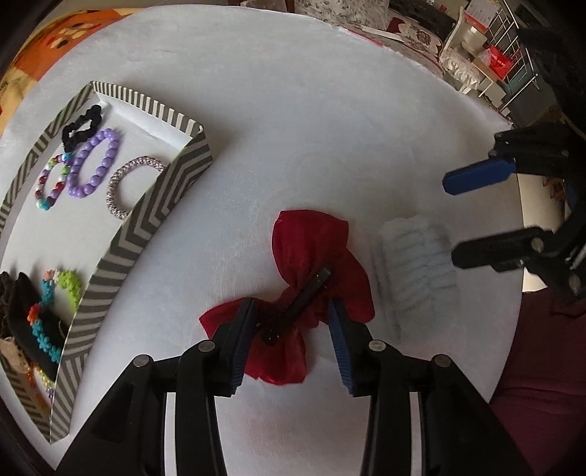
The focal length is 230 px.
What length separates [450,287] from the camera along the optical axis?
0.108 m

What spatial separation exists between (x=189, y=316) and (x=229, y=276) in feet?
0.121

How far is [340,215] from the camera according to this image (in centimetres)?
15.2

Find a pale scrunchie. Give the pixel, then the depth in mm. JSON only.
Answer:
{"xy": [417, 263], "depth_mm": 114}

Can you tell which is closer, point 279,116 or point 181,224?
point 181,224

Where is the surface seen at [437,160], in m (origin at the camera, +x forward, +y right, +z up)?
(0.184, 0.149, 0.088)

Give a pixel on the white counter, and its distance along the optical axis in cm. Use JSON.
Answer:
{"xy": [293, 128], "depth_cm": 16.7}

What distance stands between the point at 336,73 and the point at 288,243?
0.215 metres

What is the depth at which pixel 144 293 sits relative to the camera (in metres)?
0.123

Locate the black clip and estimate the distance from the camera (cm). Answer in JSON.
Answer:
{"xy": [295, 309], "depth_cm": 11.4}

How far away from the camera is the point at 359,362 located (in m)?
0.072

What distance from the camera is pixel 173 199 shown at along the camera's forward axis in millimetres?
131

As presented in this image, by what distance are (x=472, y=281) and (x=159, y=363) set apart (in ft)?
0.767

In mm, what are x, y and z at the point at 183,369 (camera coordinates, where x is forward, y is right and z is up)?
(61, -37, -42)

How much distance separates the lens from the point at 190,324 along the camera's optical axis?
0.403 ft

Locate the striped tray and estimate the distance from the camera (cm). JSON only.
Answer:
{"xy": [146, 234], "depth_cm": 12.4}

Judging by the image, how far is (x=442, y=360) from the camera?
0.202 ft

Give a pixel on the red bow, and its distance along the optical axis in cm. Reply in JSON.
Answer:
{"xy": [318, 263], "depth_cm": 12.7}

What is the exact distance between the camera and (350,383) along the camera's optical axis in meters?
0.066

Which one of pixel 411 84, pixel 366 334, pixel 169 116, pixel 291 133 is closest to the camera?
pixel 366 334

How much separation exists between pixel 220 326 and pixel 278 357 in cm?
4.1

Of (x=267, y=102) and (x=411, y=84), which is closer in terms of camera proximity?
(x=267, y=102)
